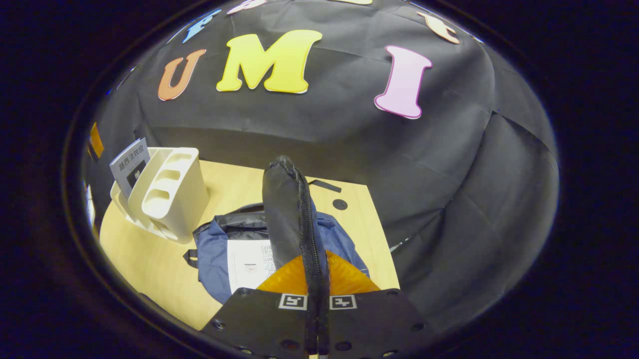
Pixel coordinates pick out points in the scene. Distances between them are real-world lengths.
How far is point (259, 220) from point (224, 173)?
0.382 m

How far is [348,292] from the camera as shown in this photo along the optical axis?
77 mm

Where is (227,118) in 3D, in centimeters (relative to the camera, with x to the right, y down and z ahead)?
(-34.1, -33.6, 50.8)

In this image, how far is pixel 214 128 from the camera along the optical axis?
532 millimetres

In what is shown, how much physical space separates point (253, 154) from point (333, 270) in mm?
633

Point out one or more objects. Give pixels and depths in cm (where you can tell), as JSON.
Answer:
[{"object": "wooden table", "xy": [150, 259]}, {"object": "white bookshelf", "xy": [169, 192]}, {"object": "blue schoolbag", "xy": [214, 249], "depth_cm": 31.7}]

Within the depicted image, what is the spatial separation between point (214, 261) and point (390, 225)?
2.814 ft

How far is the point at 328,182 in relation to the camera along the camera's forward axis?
2.291 ft

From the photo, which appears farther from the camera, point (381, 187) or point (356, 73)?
point (381, 187)

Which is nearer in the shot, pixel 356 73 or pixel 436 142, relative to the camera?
pixel 356 73

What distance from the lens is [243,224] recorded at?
0.372 metres

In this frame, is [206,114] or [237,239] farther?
[206,114]

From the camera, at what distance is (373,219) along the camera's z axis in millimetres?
573

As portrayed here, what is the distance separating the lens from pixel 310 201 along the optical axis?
132mm

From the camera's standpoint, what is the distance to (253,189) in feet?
1.908

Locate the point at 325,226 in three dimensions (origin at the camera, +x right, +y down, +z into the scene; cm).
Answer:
(2.6, 9.6, 44.4)

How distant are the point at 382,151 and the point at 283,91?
17.23 inches

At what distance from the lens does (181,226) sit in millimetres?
304
